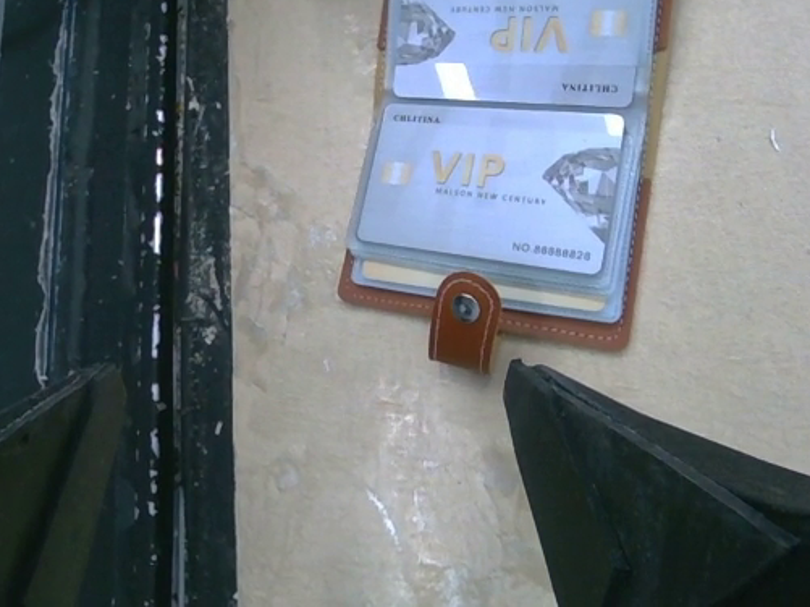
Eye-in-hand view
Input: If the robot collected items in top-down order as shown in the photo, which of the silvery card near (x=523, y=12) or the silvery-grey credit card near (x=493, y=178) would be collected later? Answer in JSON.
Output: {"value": "the silvery-grey credit card"}
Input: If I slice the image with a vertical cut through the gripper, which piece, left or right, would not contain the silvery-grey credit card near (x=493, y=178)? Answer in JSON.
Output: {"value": "left"}
